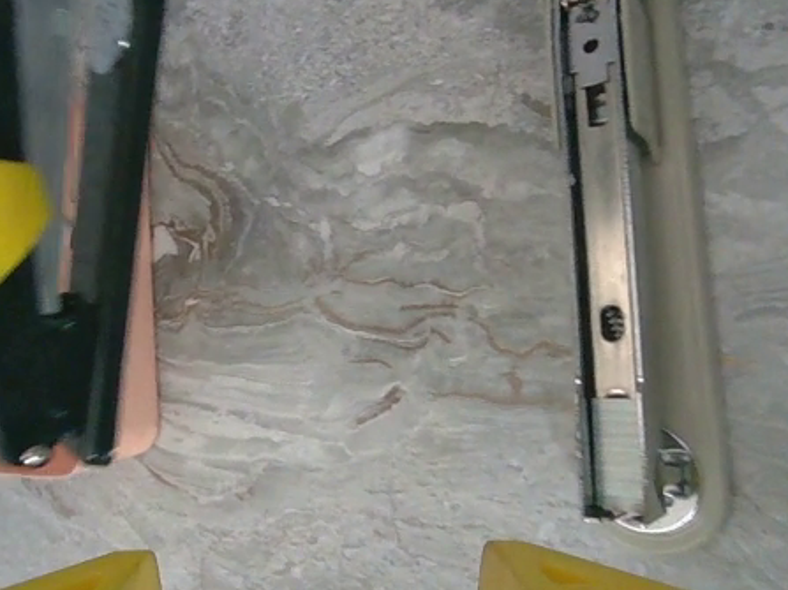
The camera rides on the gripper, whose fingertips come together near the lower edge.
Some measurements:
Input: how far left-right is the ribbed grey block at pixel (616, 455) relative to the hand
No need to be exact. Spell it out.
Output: Right by seventy-two millimetres
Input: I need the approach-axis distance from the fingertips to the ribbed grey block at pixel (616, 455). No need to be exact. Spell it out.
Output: Sixty-six millimetres
